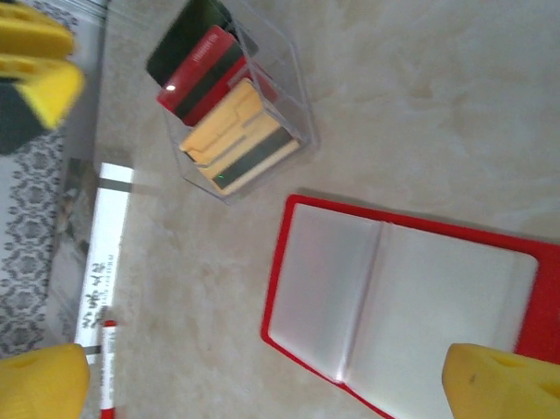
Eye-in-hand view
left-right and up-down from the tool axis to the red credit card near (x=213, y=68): 3.6 cm left, 6.1 cm up
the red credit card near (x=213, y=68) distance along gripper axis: 21.3 cm
